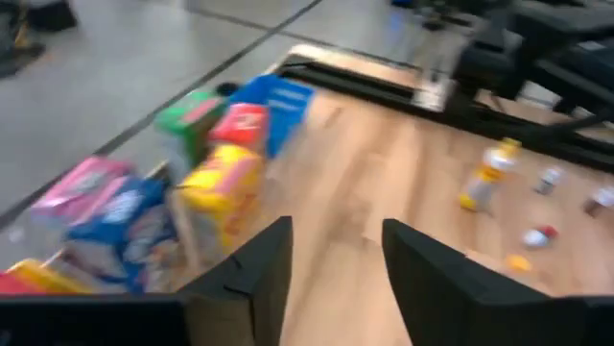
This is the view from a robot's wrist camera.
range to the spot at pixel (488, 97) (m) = 0.664
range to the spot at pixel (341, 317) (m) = 0.330
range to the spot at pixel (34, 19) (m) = 2.485
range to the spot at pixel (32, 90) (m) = 2.021
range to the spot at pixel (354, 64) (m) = 0.730
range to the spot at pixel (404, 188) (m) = 0.474
